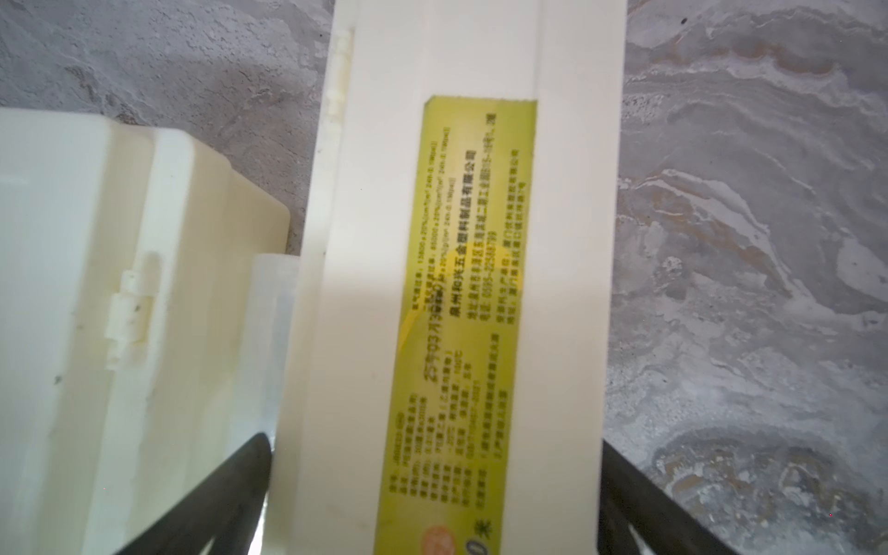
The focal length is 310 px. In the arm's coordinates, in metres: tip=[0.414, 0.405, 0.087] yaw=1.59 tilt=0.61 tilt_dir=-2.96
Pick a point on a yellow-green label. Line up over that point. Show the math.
Yellow-green label: pixel (442, 492)
Spot straight below the gripper: (428, 450)
Offset right in the image ≈ 0.006 m
Offset up in the image ≈ -0.001 m
Image right, in the arm's axes = (cos(yaw), sin(yaw)) = (cos(1.59), sin(1.59)) = (-0.019, 1.000)
Image up, in the arm's axes = (-sin(yaw), cos(yaw)) = (-1.000, -0.019)
Move = offset right * image right + offset up * image up = 0.006 * (-0.019, 1.000) + (-0.001) * (-1.000, -0.019) = (0.001, 0.006) m
Goal = tip + move = (0.414, 0.405) + (0.001, 0.006) = (0.415, 0.411) m
Length of the move = sqrt(0.001^2 + 0.006^2) = 0.006 m
Lined up already (within 0.02 m)? 0.006 < 0.02, so yes
